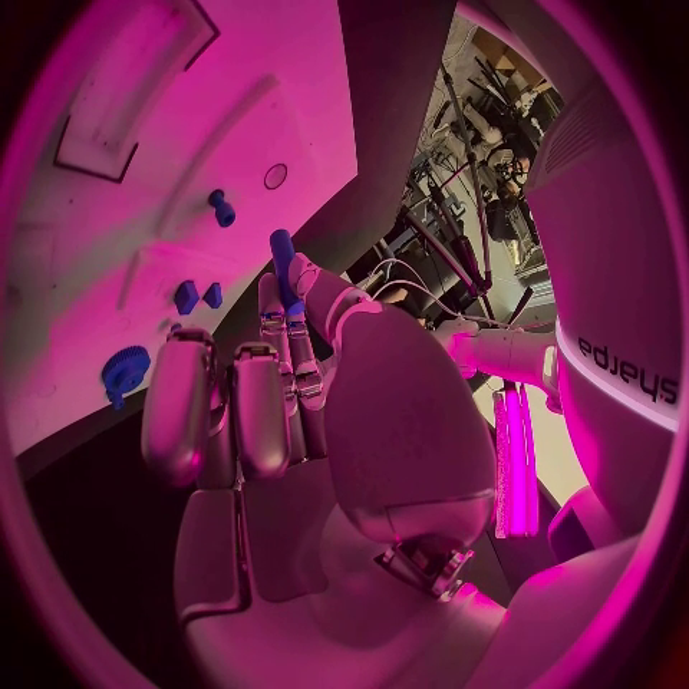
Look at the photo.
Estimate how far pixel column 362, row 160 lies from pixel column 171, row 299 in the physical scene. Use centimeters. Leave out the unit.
24.7
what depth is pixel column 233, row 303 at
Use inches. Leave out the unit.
10.3
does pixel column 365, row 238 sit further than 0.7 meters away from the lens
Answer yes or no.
no
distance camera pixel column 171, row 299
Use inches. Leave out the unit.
5.6
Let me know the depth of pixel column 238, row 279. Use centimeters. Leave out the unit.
22.3
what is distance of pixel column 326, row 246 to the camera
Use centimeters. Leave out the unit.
35.9
